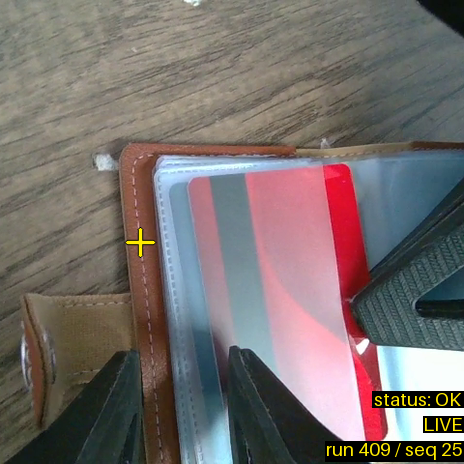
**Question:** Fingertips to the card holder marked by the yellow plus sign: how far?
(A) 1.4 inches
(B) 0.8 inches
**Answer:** (A)

